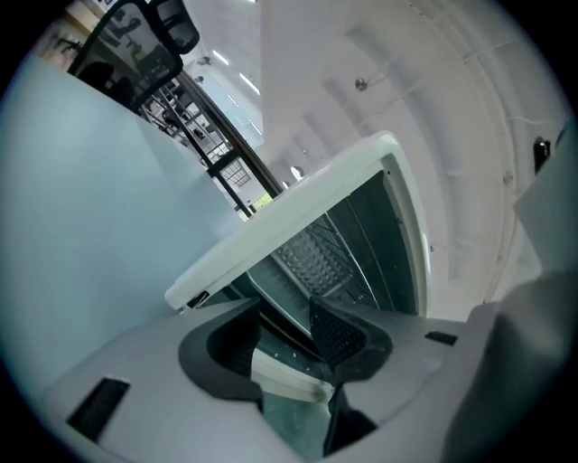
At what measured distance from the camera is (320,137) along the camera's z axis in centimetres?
374.7

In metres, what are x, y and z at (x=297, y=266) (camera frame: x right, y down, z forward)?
(0.028, 0.097, 0.383)

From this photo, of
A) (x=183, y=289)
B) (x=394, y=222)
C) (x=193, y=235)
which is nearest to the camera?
(x=183, y=289)

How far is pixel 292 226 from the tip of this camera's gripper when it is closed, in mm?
59

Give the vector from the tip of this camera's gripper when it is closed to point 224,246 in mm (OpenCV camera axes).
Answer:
(-53, -43, -17)

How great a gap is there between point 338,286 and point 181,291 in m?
0.428

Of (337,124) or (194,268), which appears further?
(337,124)

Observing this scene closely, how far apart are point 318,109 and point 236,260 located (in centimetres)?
452.6

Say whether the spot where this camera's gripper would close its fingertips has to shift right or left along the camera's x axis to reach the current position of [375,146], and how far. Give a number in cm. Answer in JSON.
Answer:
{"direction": "right", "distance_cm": 6.4}

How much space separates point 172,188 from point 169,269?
19.6 cm

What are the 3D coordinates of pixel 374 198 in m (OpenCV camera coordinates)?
(0.100, -0.039, 0.141)

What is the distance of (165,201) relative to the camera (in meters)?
0.193

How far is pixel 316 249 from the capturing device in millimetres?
377

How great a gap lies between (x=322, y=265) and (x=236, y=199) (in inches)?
23.99

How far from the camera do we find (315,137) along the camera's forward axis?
3.887 meters

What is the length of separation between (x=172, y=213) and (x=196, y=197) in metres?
0.141

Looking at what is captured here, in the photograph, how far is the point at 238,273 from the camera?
9.8 centimetres

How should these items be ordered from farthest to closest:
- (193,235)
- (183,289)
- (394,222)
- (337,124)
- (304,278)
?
(337,124) → (304,278) → (193,235) → (394,222) → (183,289)

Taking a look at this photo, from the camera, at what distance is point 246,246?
0.094 m

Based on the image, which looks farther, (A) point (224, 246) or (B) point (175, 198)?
(B) point (175, 198)

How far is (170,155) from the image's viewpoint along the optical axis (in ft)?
0.957

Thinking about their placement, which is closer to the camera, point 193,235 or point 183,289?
point 183,289

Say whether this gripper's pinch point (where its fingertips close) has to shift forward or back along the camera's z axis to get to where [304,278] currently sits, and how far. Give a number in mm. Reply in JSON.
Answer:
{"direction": "forward", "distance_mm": 286}

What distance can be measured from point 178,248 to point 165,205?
0.088m

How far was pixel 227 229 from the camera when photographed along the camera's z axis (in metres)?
0.387

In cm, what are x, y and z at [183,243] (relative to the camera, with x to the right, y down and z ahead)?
(-16.2, 1.8, 18.4)

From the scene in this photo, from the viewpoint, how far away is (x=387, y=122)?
1.936 metres
